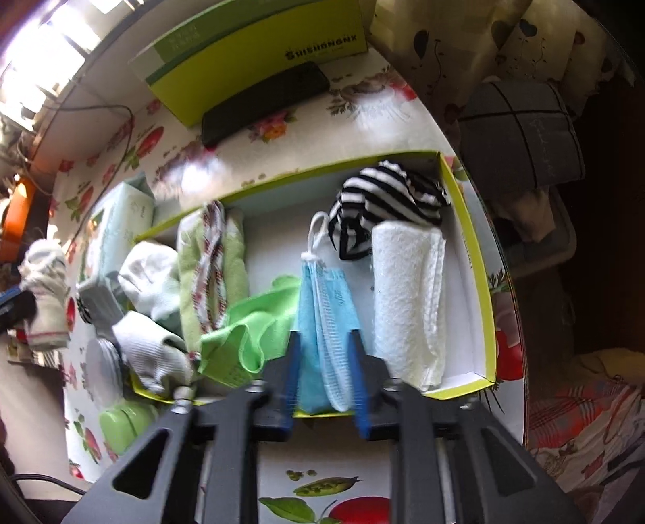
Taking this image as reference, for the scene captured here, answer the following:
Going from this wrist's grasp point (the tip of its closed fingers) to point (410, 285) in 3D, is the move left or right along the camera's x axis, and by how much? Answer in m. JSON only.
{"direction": "right", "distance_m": 0.048}

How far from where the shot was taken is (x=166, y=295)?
0.569 feet

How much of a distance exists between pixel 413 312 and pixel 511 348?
0.085 m

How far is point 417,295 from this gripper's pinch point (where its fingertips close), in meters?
0.058

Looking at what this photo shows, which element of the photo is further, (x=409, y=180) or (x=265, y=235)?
(x=265, y=235)

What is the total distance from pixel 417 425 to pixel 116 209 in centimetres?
29.3

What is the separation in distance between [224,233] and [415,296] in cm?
13.3

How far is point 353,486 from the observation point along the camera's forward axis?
0.450 ft

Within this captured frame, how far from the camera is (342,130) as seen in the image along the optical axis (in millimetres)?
202

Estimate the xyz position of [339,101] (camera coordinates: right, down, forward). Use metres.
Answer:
(0.018, -0.180, 0.213)

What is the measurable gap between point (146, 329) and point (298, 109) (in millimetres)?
255

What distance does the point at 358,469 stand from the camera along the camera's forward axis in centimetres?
14.0

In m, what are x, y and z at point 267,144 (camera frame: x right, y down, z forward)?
(-0.054, -0.129, 0.220)

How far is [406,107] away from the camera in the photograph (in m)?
0.189

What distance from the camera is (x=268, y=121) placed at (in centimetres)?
22.9

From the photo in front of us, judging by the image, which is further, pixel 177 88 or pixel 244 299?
pixel 177 88

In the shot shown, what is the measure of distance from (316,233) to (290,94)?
0.579 feet

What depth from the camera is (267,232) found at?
0.191 meters

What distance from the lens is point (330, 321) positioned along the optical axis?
11.9cm

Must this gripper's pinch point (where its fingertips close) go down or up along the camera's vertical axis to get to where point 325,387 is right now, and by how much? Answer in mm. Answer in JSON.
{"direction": "down", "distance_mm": 22}

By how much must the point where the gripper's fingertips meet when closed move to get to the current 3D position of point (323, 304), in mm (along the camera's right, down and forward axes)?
(-1, -21, -8)

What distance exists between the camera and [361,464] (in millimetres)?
141

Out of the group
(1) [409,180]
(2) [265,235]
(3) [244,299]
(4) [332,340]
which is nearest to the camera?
(4) [332,340]

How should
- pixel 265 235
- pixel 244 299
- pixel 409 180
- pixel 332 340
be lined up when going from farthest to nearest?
pixel 265 235, pixel 244 299, pixel 409 180, pixel 332 340

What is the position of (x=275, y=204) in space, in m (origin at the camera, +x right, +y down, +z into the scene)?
(-0.036, -0.054, 0.187)

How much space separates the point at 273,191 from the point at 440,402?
0.542ft

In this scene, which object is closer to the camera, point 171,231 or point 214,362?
point 214,362
